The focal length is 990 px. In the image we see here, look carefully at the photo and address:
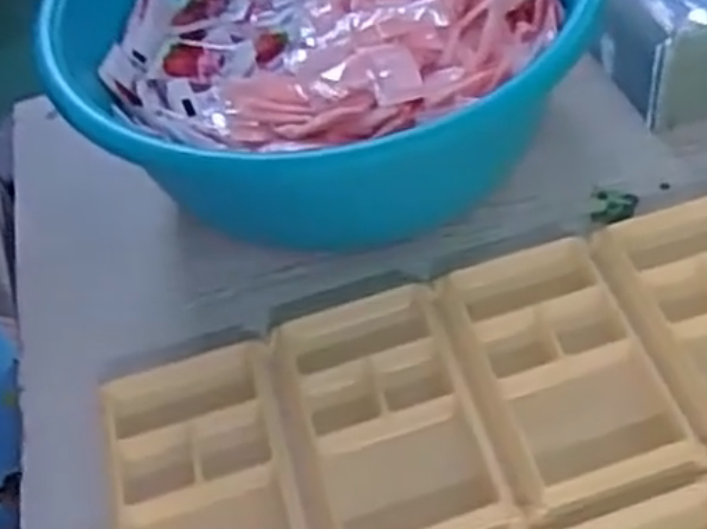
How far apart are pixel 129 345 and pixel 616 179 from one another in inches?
10.44

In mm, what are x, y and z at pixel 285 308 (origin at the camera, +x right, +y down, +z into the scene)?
(-33, 22, 492)

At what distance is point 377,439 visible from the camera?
0.433 metres

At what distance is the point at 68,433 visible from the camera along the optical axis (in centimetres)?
46.4

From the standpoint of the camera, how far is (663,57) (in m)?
0.512

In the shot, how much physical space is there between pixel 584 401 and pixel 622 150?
166mm

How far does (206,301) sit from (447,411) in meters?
0.144

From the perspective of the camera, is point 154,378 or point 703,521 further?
point 154,378

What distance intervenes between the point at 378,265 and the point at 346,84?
94 millimetres

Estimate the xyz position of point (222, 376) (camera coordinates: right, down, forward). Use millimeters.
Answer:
(-61, 53, 472)

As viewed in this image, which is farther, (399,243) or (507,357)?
(399,243)

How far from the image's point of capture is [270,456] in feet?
1.418

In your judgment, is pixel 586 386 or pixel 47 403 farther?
pixel 47 403

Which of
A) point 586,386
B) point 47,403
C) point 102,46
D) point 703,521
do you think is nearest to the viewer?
point 703,521

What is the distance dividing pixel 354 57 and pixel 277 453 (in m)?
0.189

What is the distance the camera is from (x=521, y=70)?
43.9 cm

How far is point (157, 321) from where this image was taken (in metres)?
0.506

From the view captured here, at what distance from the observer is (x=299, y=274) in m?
0.508

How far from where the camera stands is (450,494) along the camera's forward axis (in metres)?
0.408

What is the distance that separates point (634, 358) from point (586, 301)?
40 millimetres

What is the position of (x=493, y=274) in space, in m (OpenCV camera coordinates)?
(0.070, 0.005, 0.484)

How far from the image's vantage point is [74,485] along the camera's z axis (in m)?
0.444

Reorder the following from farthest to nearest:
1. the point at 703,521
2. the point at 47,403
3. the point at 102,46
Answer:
the point at 102,46
the point at 47,403
the point at 703,521
